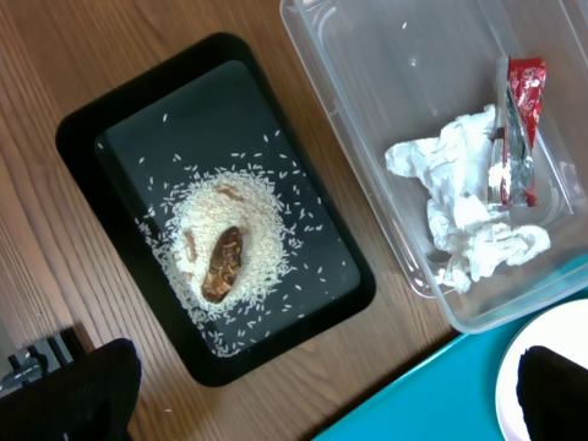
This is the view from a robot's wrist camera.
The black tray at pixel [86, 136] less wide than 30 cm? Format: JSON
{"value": true}
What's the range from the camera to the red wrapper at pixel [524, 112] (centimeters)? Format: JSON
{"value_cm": 33}
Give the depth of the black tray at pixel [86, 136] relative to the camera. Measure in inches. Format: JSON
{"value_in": 14}
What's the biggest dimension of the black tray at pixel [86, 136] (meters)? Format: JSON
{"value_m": 0.28}
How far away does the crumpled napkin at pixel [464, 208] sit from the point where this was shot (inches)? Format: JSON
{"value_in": 13}
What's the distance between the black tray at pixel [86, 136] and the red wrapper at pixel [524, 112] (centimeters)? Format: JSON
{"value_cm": 39}
